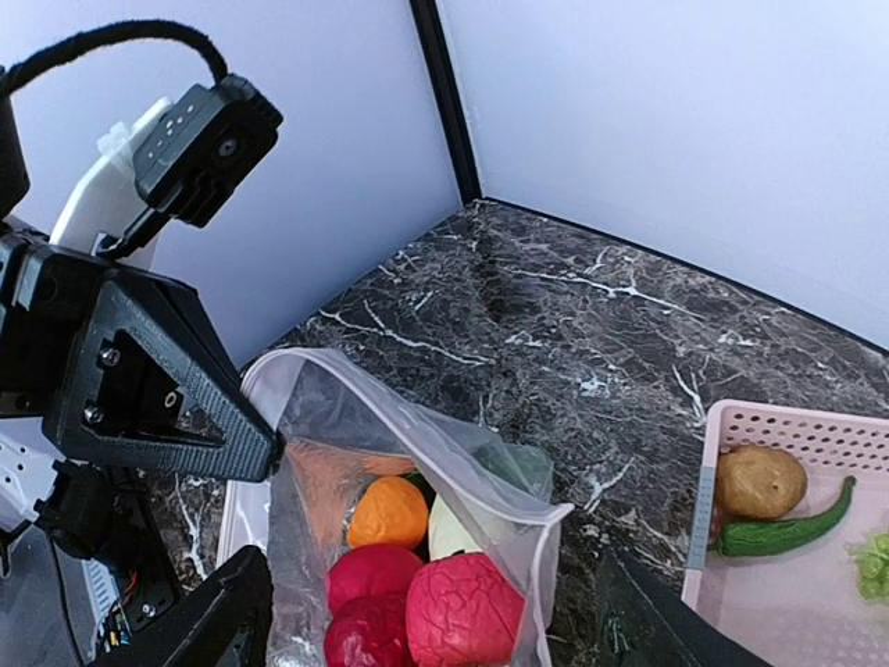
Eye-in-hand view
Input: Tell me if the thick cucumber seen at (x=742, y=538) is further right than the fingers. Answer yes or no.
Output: Yes
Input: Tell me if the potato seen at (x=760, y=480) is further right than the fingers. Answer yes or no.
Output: Yes
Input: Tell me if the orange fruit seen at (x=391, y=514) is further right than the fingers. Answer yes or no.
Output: No
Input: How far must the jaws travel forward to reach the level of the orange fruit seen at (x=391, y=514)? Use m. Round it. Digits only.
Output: 0.19
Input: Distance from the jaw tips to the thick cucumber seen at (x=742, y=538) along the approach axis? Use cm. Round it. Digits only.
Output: 13
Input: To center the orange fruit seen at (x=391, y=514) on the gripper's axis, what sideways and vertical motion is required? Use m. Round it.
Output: 0.03 left and 0.19 down
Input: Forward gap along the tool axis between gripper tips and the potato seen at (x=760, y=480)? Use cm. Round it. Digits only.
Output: 16
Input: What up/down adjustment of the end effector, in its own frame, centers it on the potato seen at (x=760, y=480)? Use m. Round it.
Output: 0.14 down
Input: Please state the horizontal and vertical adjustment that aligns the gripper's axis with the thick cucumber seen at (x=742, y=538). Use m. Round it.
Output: 0.24 right and 0.18 down
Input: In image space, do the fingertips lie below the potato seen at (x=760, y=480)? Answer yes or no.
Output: Yes
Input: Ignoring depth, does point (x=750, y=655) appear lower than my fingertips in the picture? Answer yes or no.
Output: Yes
